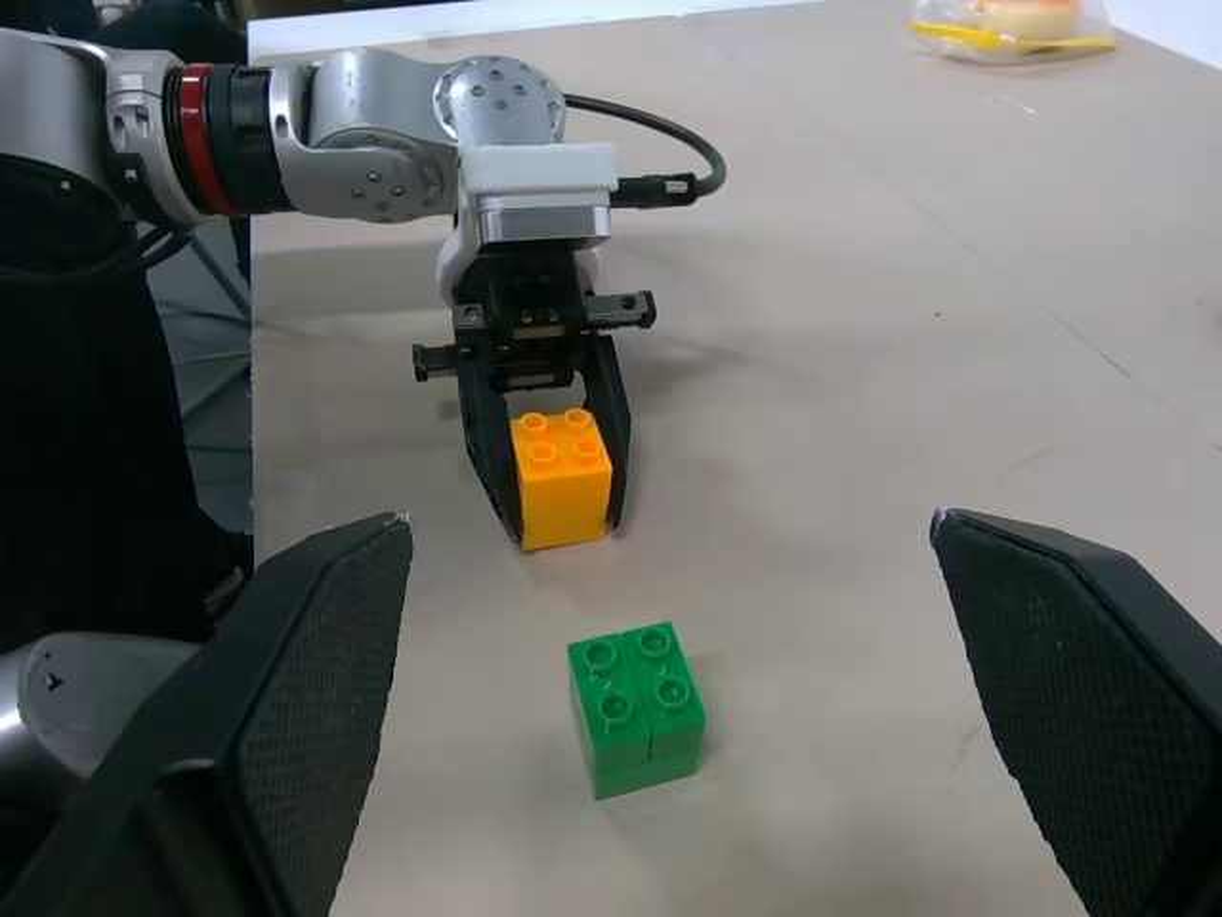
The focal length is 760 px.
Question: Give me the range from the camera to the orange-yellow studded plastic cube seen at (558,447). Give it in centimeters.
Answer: 25.6

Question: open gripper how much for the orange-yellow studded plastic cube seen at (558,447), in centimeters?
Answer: 3.0

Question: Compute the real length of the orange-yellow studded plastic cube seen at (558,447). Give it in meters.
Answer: 0.046

